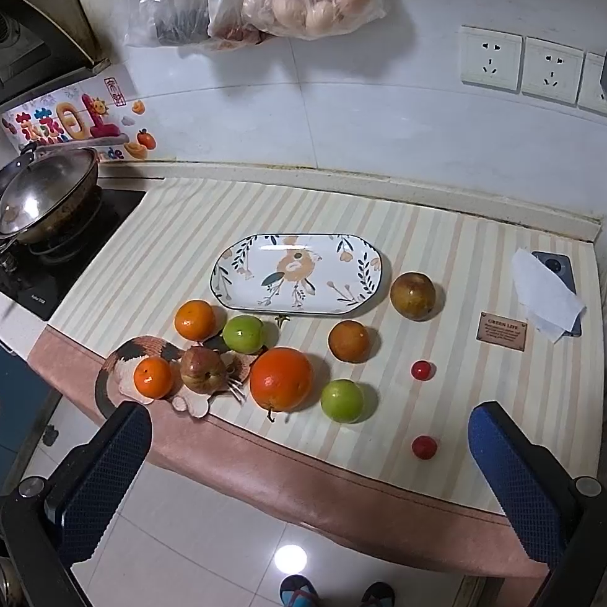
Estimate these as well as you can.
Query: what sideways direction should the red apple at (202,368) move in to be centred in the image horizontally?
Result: Right
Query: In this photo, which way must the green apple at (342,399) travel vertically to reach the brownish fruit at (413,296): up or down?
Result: Up
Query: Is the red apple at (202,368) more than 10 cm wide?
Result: No
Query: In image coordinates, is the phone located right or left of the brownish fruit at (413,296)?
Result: Right
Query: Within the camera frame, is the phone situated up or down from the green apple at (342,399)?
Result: Up
